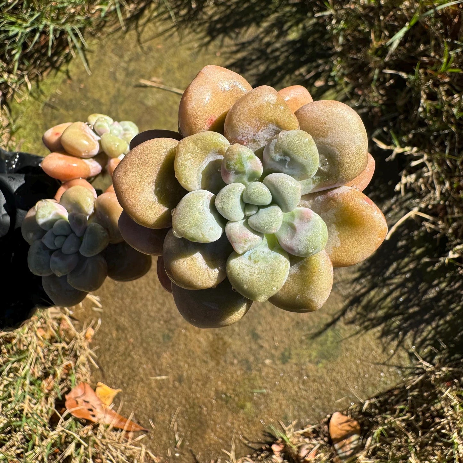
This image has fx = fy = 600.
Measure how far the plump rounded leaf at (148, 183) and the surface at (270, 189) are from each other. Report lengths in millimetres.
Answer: 42 millimetres.
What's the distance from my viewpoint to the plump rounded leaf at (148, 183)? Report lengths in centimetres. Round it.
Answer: 21 centimetres.
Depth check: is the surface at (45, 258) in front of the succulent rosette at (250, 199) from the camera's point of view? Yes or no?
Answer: No.
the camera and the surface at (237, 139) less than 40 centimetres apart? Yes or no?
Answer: Yes.
